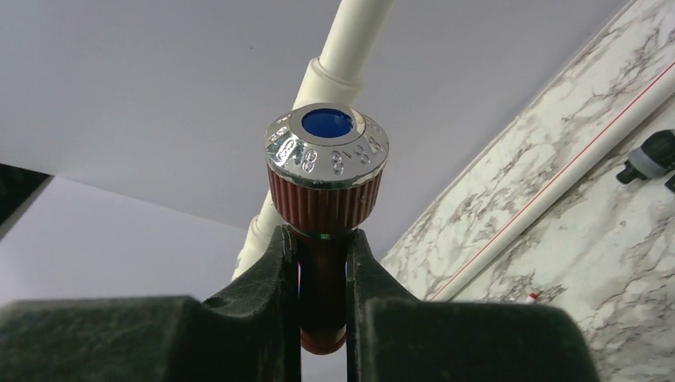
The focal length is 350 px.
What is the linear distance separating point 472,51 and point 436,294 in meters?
0.457

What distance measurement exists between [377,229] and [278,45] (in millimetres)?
556

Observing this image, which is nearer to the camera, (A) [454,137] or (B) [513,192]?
(B) [513,192]

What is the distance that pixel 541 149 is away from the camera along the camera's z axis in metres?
0.555

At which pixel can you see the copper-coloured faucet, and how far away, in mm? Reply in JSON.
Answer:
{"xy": [325, 179], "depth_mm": 95}

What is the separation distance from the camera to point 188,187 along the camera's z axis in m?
0.876

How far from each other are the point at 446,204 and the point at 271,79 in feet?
1.519

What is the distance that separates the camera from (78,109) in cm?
71.0

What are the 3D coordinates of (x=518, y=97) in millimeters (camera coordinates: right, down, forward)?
(325, -174, 622)

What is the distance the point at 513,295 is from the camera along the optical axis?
0.509 m

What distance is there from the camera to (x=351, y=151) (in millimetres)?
100

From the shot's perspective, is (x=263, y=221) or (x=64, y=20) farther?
(x=64, y=20)

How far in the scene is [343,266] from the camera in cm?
10.0

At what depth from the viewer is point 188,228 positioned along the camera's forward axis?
94.3cm

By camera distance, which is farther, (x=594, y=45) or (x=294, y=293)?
(x=594, y=45)

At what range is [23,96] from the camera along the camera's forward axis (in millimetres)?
696

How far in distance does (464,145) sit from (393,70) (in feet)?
0.756

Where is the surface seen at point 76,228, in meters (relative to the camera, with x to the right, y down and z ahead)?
(-0.643, 0.087, 0.836)
